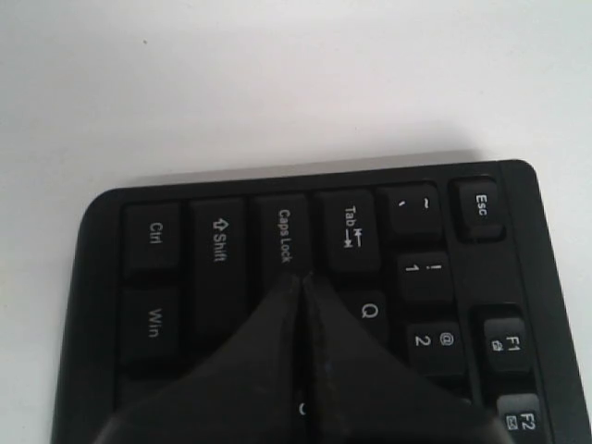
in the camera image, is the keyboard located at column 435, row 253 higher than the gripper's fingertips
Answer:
yes
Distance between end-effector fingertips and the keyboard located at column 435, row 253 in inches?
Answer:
roughly 1.7 inches
